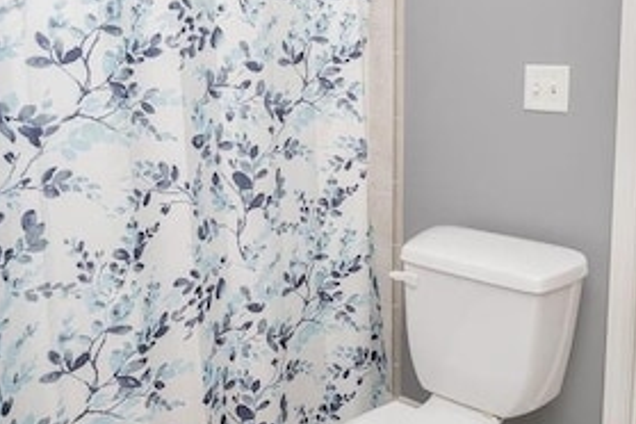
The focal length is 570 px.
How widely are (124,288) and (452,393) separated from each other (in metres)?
0.80

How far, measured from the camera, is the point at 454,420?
1.38 meters

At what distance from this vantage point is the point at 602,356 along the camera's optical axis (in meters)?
1.45

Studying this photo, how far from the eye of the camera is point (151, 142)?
1.32 meters

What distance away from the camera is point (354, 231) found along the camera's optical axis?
176 centimetres

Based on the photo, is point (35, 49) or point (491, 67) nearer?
point (35, 49)

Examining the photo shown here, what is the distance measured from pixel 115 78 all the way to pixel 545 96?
1006 mm

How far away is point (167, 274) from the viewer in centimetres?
140

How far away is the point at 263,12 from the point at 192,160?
41 cm

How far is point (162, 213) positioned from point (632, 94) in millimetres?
1113

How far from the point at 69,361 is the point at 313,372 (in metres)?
0.72

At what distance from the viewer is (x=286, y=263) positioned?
167 centimetres

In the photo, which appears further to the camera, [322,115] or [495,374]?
[322,115]

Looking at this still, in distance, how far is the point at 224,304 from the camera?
156 centimetres

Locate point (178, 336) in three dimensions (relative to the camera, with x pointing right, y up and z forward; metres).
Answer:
(-0.30, -0.27, 1.46)

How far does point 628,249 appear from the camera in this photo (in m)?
1.33

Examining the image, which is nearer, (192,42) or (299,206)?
(192,42)

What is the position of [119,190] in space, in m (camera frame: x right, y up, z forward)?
(-0.39, 0.06, 1.29)

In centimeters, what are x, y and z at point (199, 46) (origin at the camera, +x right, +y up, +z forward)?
(-26, 39, 137)

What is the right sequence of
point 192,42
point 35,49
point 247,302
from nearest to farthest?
point 35,49, point 192,42, point 247,302

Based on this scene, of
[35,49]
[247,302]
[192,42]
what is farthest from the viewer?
[247,302]

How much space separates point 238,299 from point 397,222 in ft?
1.75

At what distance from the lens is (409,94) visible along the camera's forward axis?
1.67 m
